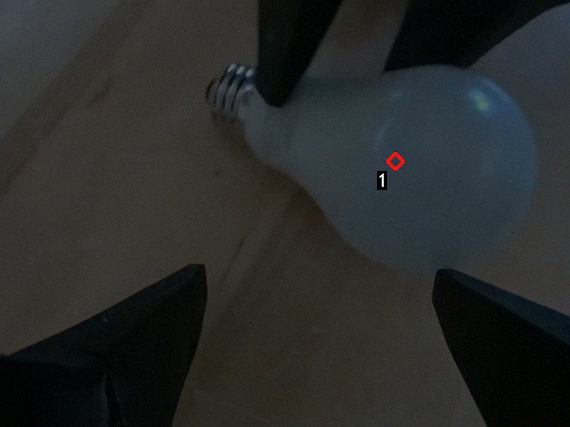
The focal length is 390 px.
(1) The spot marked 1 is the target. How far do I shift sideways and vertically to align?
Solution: right: 2.0 cm and up: 3.6 cm
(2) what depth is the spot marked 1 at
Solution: approximately 9.4 cm
